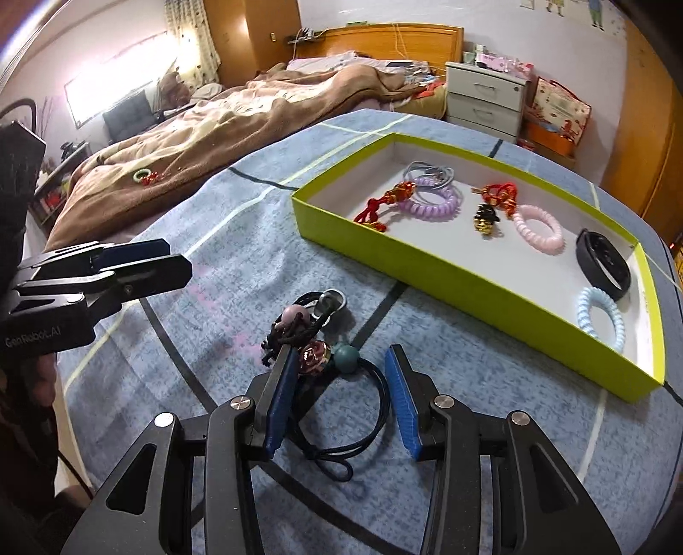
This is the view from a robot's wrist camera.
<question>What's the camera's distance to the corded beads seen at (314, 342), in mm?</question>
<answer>Its depth is about 121mm.</answer>
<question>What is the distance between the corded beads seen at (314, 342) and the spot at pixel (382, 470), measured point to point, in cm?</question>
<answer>Around 6.8cm, point to point.</answer>
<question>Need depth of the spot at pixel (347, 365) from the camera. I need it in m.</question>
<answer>The camera is 0.116m from the spot at pixel (347, 365).</answer>
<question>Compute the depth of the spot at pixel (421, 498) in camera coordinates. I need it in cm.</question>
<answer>Estimated at 8.1cm.</answer>
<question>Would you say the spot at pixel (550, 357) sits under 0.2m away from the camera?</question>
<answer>Yep.</answer>
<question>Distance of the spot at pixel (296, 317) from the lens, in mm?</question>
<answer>Roughly 128mm.</answer>
